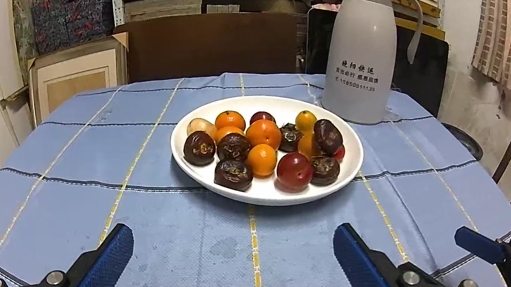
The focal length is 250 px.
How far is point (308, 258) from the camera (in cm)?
20.8
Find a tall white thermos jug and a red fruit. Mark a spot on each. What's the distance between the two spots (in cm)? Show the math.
Tall white thermos jug: pixel (361, 58), depth: about 36.3 cm
Red fruit: pixel (295, 171), depth: about 25.4 cm
Difference in the image plane: about 24.8 cm
Depth difference = 36.3 - 25.4 = 10.9 cm
Straight-line distance = sqrt(difference in the image plane^2 + depth difference^2) = sqrt(24.8^2 + 10.9^2) = 27.1 cm
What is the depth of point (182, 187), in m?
0.290
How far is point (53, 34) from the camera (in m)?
1.003
